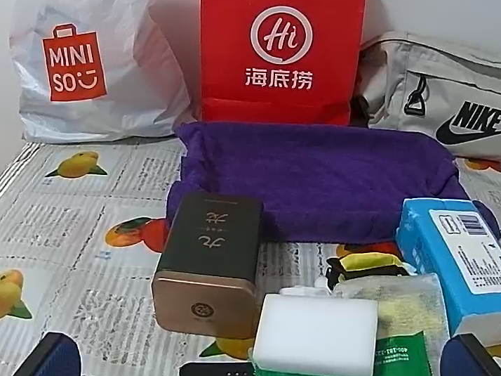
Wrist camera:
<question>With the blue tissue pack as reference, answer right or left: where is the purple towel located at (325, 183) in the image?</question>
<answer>left</answer>
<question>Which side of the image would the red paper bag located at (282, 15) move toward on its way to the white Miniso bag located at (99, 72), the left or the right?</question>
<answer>left</answer>
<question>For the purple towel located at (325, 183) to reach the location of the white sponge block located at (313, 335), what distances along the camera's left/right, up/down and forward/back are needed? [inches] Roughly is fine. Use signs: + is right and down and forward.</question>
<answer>-2, 5, -11</answer>
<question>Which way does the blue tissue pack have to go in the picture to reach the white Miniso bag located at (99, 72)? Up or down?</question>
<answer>up</answer>
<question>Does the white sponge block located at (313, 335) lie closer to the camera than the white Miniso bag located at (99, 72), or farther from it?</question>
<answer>closer</answer>
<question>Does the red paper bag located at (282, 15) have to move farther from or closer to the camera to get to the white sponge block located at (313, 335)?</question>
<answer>closer</answer>
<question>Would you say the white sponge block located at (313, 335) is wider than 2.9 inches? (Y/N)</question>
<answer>N</answer>
